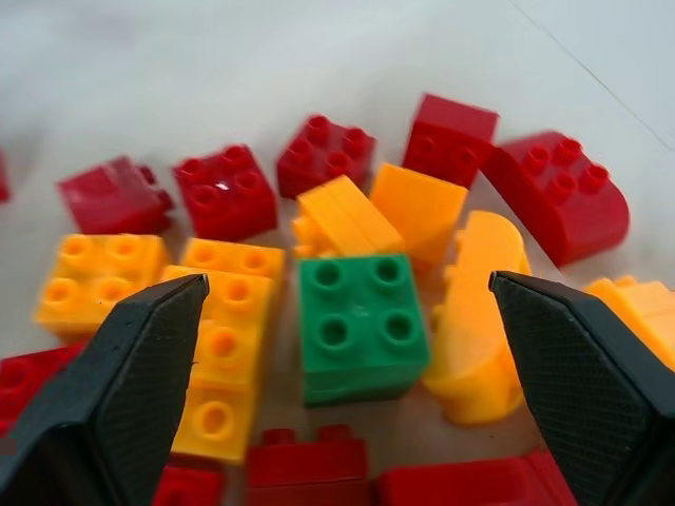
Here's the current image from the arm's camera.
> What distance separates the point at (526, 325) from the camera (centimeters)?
8.6
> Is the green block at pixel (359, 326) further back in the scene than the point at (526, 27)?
no
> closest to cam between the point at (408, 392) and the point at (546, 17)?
point at (408, 392)
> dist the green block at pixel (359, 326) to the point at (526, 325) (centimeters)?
3.8
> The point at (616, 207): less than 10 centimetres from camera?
no
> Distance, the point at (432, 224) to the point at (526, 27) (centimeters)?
19.3
